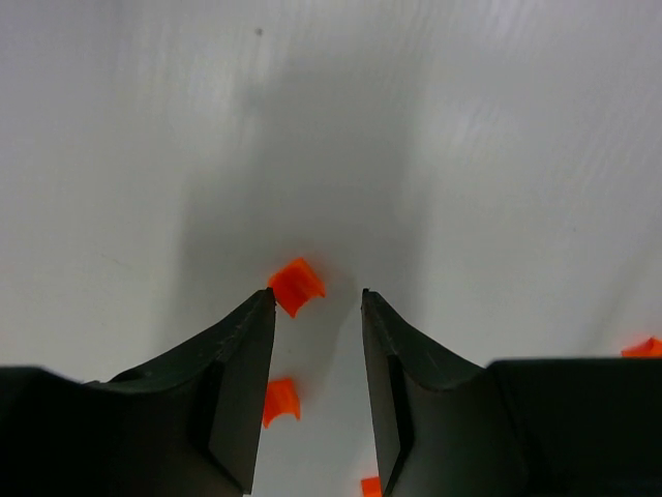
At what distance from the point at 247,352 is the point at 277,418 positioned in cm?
9.0

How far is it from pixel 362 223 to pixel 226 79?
2.65 inches

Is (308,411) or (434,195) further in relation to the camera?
(308,411)

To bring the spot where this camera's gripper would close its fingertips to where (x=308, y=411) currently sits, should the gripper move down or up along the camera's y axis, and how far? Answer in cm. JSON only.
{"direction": "down", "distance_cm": 5.3}

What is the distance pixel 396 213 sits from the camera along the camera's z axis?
0.495ft

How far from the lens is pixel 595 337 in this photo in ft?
0.586

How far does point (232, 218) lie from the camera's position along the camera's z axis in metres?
0.146

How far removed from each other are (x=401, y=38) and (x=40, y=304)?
0.527 ft

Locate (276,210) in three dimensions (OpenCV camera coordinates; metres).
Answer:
(-0.021, -0.014, 0.147)

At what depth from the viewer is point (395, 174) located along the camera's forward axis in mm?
146

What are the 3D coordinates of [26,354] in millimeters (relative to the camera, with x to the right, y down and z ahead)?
(-121, 41, 157)

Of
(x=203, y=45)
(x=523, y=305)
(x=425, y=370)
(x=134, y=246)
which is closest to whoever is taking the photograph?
(x=425, y=370)

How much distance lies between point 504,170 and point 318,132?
0.070 metres

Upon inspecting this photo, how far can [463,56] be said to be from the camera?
5.28 inches

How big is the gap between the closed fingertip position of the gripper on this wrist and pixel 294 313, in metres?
0.015

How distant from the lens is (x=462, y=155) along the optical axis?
0.146m

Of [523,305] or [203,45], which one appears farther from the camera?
[523,305]

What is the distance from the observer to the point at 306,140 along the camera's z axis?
0.139 meters

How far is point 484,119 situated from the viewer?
142mm

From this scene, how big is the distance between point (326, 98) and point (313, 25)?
0.022 m

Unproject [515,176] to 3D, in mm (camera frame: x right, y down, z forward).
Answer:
(67, -27, 150)

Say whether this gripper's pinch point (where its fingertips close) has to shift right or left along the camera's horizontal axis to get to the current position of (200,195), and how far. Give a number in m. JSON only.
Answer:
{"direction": "left", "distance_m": 0.041}

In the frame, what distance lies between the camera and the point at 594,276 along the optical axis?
16.8 cm

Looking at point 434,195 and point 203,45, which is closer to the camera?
point 203,45

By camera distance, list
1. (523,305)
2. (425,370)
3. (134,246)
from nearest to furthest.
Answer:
(425,370) → (134,246) → (523,305)

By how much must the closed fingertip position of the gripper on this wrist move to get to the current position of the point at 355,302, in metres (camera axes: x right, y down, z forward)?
(0.015, 0.003, 0.013)

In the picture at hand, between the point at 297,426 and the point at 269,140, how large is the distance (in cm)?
12.4
